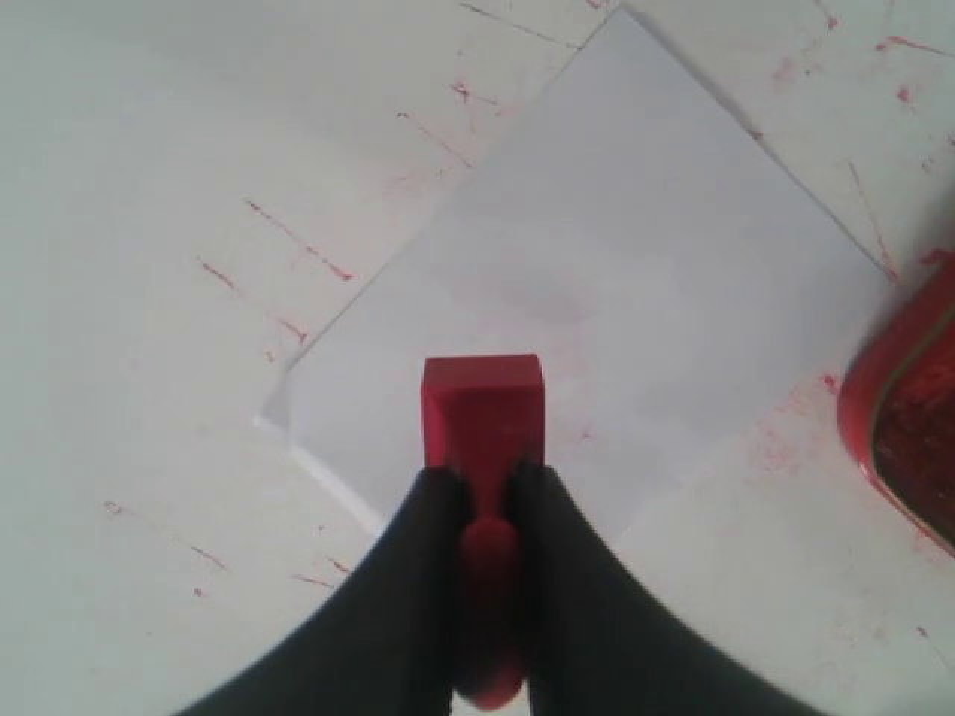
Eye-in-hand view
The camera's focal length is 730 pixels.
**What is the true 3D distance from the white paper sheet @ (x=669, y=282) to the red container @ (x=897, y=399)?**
about 6.6 cm

